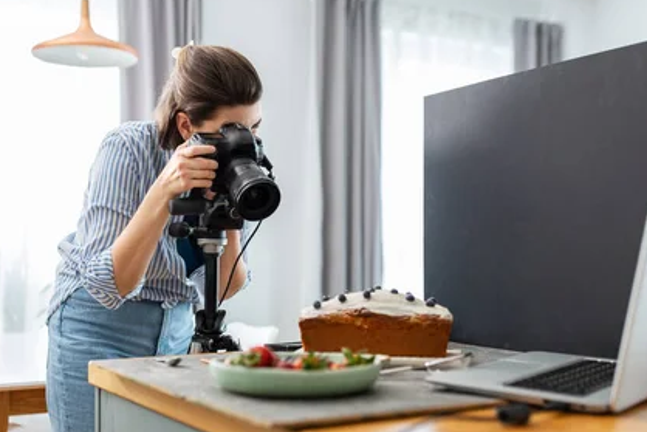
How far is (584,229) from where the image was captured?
1.18 meters

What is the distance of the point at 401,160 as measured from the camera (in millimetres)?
4213

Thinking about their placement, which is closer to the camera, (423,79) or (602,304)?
(602,304)

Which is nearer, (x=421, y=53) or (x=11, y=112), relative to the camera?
(x=11, y=112)

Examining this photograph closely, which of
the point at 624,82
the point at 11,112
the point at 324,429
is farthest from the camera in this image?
the point at 11,112

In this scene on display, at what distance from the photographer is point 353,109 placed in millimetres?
3947

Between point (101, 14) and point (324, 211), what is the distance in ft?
4.35

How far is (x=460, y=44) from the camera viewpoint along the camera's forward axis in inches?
175

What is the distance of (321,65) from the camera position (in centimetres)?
388

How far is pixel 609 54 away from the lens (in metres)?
1.16

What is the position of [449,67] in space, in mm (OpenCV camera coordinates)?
(676, -795, 4403)

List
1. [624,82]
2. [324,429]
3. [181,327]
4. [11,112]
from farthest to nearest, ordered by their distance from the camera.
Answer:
[11,112], [181,327], [624,82], [324,429]

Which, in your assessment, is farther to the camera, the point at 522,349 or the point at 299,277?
the point at 299,277

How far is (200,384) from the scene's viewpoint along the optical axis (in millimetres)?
826

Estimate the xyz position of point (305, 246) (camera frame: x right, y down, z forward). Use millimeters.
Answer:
(-85, 149, 3866)

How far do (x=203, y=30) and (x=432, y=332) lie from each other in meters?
2.89

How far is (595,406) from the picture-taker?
2.43 feet

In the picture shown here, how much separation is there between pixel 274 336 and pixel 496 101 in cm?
200

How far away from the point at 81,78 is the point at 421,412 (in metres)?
2.91

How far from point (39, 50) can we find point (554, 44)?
10.3 feet

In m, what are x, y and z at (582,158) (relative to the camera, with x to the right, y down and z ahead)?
(0.38, -0.08, 1.19)

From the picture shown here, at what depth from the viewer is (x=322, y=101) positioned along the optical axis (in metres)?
3.90

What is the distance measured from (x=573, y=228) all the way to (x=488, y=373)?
41cm
